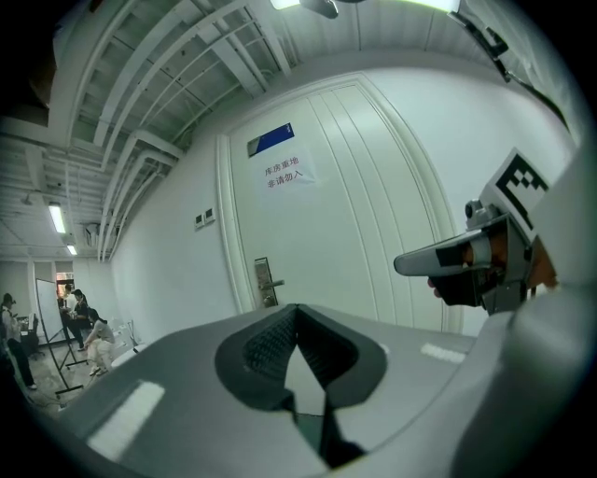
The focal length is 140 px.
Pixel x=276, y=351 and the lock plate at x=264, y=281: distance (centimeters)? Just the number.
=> 60.0
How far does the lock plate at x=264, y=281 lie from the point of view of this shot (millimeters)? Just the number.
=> 643
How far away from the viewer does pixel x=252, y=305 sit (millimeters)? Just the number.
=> 671
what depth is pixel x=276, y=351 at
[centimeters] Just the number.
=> 7.7
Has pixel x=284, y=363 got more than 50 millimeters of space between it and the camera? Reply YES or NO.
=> YES
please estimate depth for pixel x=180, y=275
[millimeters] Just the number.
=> 880
